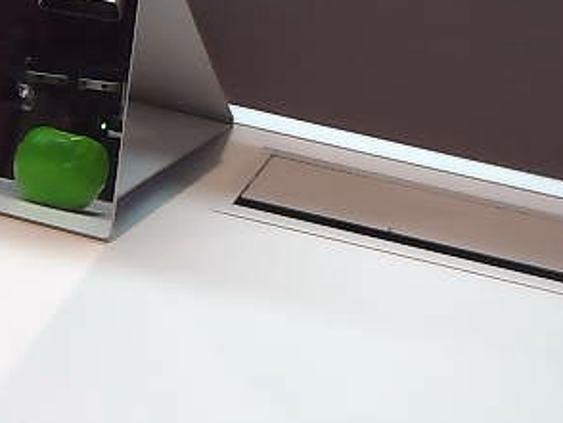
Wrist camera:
- Along the viewing direction, how far away is the surface at [470, 330]? Report lengths in inches.
- 22.2 inches
- depth check: the surface at [473, 79] beyond the surface at [96, 318]? (yes/no)
- Yes
- does the surface at [387, 418] exceed 8 inches in distance from the camera
(yes/no)
- Yes
